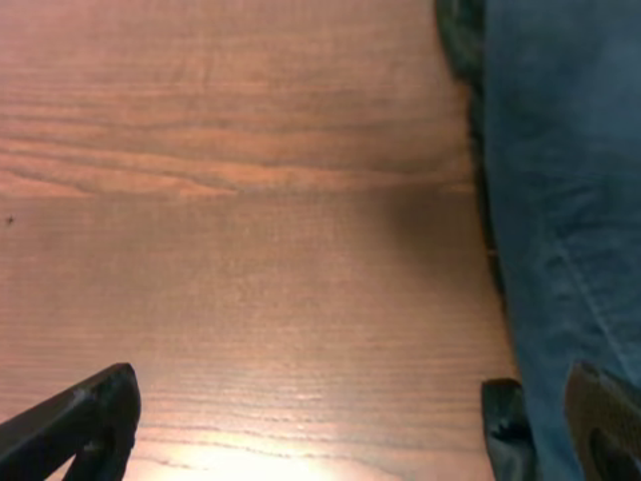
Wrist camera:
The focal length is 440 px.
the navy garment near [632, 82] from gripper fingertips ... 29.7 cm
